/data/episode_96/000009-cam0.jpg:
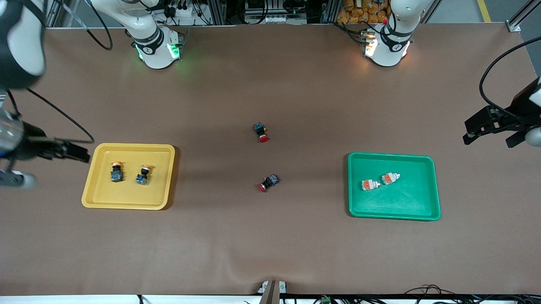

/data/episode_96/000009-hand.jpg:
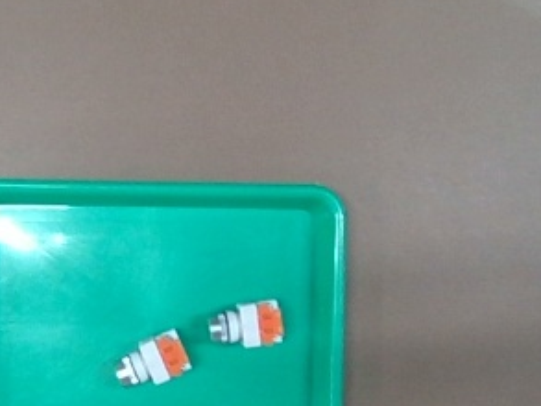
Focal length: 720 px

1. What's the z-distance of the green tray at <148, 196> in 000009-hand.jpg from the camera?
It's 24.4 inches away.
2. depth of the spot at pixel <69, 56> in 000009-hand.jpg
24.9 inches or so.
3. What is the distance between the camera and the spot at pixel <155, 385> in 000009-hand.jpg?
It's about 24.7 inches away.
